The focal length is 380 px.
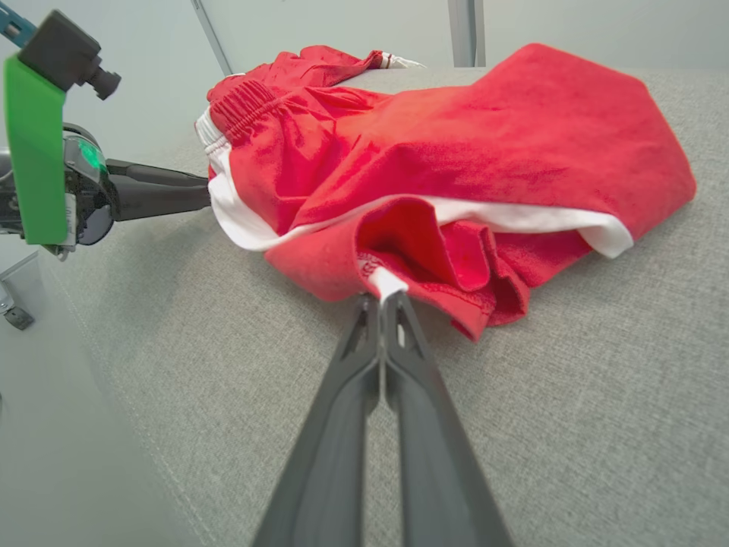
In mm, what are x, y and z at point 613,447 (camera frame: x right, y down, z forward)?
(76, 53, 112)

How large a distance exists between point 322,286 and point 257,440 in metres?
0.08

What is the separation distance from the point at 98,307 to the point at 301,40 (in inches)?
35.92

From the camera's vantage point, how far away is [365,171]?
146 mm

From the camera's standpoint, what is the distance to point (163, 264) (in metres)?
0.27

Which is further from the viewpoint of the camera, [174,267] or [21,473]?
[21,473]

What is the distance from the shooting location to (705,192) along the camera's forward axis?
163mm

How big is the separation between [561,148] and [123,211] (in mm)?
261

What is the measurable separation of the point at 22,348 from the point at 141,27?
0.90 m

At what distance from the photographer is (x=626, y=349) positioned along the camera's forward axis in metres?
0.13

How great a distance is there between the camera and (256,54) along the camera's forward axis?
3.639 ft

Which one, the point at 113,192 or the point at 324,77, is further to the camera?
the point at 324,77

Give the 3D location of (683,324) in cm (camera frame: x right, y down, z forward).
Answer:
(11.1, 1.8, 12.7)

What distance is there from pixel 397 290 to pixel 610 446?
8.4 centimetres

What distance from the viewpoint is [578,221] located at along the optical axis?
12.6cm

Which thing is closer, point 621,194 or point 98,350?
point 621,194

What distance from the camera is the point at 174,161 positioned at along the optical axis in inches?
15.79

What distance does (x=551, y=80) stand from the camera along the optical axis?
0.14 metres

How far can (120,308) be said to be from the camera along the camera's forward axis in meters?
0.27

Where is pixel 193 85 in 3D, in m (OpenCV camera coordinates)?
(-0.549, -0.604, 1.195)

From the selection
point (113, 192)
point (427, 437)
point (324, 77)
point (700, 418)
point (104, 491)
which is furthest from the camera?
point (104, 491)

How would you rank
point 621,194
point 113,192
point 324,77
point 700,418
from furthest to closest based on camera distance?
point 324,77 > point 113,192 > point 621,194 > point 700,418

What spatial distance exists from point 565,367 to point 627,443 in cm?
2.8
